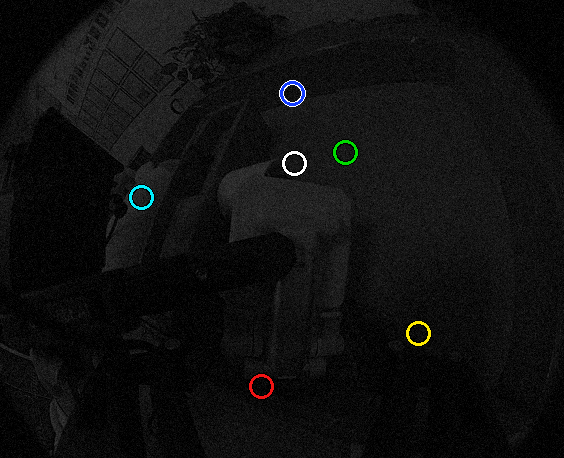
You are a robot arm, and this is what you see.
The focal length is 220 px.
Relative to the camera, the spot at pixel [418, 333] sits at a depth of 0.113m.
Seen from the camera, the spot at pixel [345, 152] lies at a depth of 0.195m.
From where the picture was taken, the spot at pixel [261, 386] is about 0.097m away.
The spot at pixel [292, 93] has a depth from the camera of 0.267m.
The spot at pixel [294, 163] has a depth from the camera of 0.223m.
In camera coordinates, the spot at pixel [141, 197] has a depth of 0.204m.
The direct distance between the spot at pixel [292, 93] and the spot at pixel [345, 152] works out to 0.159m.
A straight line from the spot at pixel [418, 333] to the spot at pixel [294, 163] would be 0.198m long.
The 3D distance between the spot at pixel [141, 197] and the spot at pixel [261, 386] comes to 0.224m.
